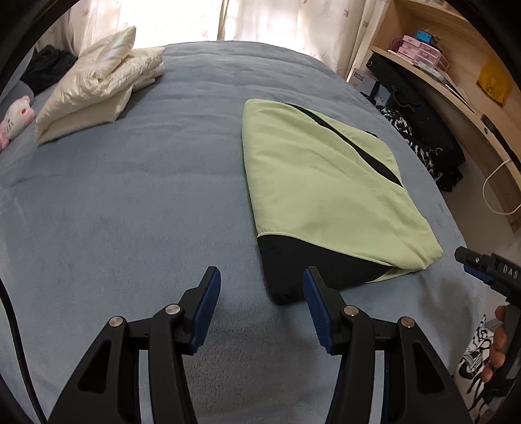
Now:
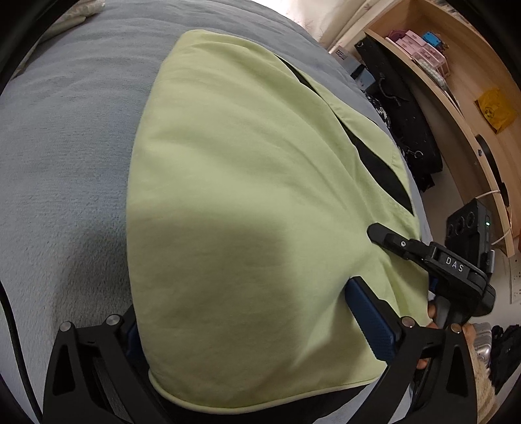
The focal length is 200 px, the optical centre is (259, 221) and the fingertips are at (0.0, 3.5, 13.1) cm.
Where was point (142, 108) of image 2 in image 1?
[240, 145]
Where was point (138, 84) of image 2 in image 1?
[231, 132]
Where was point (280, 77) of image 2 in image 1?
[304, 123]
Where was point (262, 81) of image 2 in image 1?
[296, 127]
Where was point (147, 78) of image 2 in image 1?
[234, 129]
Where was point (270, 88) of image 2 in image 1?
[301, 130]
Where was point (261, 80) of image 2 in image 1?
[296, 126]
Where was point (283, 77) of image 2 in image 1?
[305, 123]
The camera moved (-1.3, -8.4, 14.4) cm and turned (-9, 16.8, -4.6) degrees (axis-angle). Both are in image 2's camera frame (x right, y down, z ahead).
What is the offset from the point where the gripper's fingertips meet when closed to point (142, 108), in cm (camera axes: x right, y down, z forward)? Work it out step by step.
Same point in image 1: (240, 145)
Lens distortion: too large to triangulate
Depth ~ 11.1 cm
Right of the camera ~ -8.6 cm
Down from the camera ~ -8.3 cm
Offset = (right, down, depth) - fingertips = (-8.6, -8.3, 11.1) - (0.0, 3.5, 13.1) = (-8.6, -11.8, -2.0) cm
Between the fingers? no
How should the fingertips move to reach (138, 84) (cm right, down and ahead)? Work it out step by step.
Same point in image 1: (231, 132)
Lens distortion: too large to triangulate
Depth ~ 11.4 cm
Right of the camera ~ -10.0 cm
Down from the camera ~ -11.4 cm
Offset = (right, down, depth) - fingertips = (-10.0, -11.4, 11.4) - (0.0, 3.5, 13.1) = (-10.0, -14.9, -1.7) cm
Between the fingers? no
